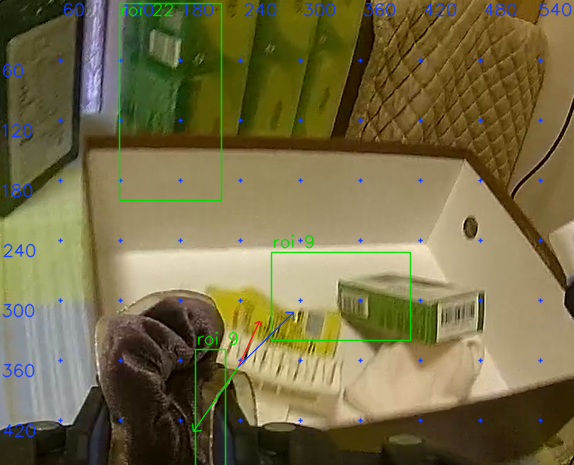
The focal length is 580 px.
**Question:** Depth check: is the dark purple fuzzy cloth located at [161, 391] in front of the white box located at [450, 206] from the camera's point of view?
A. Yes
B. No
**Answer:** A

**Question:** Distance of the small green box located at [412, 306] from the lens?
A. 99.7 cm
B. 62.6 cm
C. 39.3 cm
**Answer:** C

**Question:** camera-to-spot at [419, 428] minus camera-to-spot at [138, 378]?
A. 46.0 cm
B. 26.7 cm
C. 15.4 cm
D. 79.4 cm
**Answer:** C

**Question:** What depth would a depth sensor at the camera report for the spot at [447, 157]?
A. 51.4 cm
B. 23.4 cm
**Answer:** A

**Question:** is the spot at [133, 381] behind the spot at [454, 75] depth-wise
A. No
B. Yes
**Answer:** A

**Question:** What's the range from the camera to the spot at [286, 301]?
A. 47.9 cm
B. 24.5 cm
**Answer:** A

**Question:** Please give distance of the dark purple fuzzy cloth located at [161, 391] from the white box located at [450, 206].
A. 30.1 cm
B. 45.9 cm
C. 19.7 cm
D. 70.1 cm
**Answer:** B

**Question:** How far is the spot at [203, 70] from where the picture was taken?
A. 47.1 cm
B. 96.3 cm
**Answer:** A

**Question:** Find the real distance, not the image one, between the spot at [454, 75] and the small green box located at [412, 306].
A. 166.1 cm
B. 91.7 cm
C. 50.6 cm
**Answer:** C

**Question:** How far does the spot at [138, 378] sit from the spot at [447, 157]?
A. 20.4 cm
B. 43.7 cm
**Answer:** B

